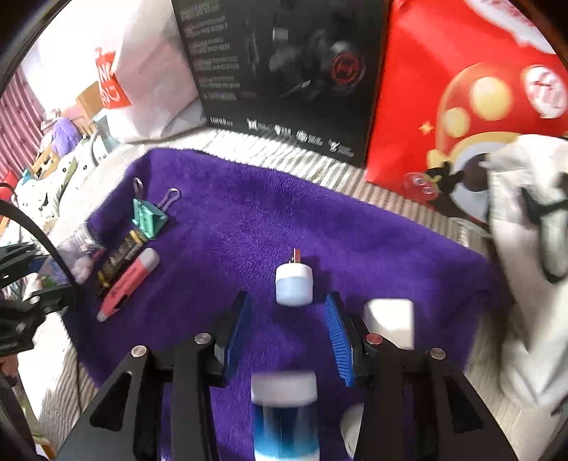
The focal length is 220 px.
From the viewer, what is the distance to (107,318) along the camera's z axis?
14.2 centimetres

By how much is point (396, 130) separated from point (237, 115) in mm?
175

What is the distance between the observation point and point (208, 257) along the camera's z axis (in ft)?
0.534

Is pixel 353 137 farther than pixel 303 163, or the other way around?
pixel 303 163

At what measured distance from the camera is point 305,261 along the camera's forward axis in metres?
0.155

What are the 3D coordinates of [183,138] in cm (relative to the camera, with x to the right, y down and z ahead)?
(-15.1, -14.7, 26.2)

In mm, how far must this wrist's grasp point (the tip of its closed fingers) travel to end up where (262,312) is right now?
25

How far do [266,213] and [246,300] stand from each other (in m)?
0.082

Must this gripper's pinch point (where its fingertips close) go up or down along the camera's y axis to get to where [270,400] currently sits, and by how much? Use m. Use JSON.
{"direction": "down", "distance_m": 0.041}

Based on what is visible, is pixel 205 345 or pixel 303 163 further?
pixel 303 163

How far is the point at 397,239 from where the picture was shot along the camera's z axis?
13.1cm

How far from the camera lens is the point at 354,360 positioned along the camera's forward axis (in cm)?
6.9

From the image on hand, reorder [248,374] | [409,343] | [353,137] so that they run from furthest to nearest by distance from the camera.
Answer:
[353,137]
[248,374]
[409,343]

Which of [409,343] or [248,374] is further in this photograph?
[248,374]

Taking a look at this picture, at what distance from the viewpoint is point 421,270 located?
12.9cm

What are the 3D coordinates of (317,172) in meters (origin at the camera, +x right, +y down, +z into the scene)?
(0.028, -0.066, 0.203)

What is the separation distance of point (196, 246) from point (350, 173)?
0.513 ft

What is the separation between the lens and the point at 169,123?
0.773 feet

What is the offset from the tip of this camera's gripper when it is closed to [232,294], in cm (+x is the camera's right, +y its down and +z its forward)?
(-4.1, 0.1, 1.8)

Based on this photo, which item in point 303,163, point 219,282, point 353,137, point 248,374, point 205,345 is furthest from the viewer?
point 303,163

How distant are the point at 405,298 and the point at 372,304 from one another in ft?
0.123

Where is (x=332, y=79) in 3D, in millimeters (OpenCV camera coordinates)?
(35, -128, 135)

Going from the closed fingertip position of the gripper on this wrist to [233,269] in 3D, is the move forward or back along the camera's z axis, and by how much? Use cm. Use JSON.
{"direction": "forward", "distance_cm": 2.7}

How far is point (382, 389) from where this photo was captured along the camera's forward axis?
0.051 metres

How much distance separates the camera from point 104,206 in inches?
6.55

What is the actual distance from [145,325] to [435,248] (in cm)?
22.1

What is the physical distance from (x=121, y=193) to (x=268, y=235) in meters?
0.168
